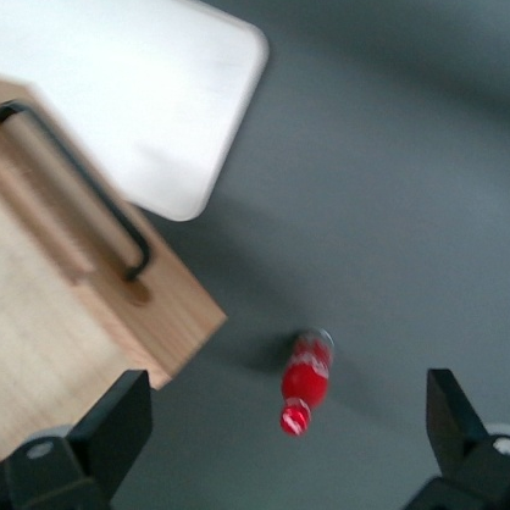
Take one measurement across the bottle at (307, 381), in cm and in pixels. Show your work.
Real size: about 4.9 cm
Edges: (283, 378), (327, 385)
Apparent size = sqrt((327 - 283)^2 + (385 - 378)^2) = 45 px
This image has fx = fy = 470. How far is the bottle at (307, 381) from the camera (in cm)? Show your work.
Depth = focal length * real size / apparent size = 470 * 4.9 / 45 = 51.2 cm
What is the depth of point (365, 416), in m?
0.65
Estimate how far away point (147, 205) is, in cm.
62.9
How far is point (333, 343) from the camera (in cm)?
63.6
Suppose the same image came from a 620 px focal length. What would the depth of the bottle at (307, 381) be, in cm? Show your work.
Depth = focal length * real size / apparent size = 620 * 4.9 / 45 = 67.5 cm
